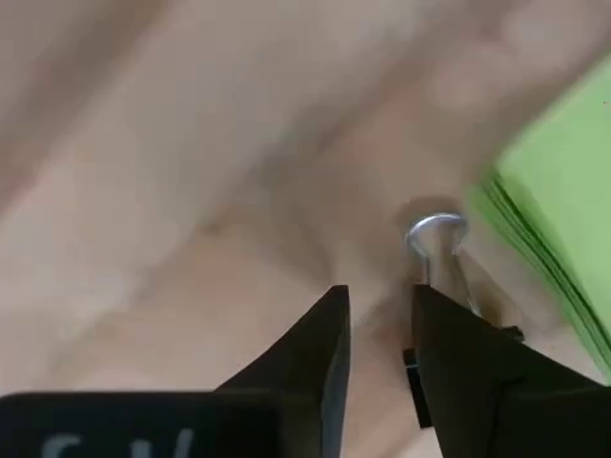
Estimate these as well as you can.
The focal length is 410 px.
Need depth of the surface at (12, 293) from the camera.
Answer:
Around 4.7 inches.
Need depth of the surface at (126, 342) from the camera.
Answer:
Around 4.7 inches.
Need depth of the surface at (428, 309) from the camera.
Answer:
Around 3.4 inches.
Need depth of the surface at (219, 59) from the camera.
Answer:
Around 4.0 inches.
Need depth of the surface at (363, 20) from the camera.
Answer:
Around 3.9 inches.
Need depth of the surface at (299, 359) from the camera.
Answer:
Around 2.6 inches.
